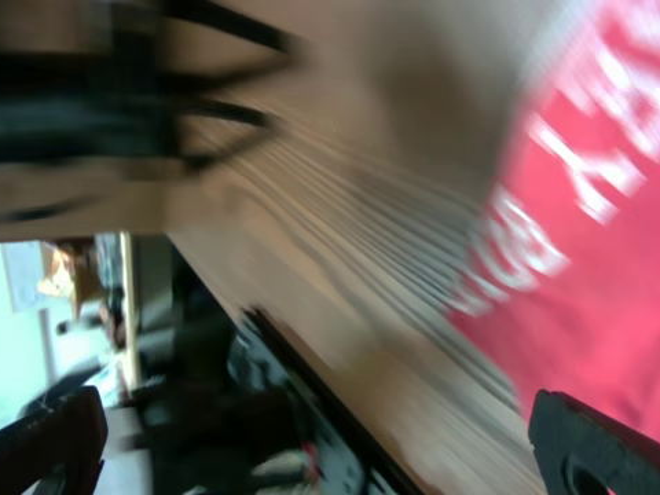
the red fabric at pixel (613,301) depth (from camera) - 19.8 centimetres
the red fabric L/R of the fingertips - right
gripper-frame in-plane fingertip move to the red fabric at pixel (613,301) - right 12.8 centimetres, down 3.3 centimetres
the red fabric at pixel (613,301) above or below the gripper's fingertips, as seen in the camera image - above
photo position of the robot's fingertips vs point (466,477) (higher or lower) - higher
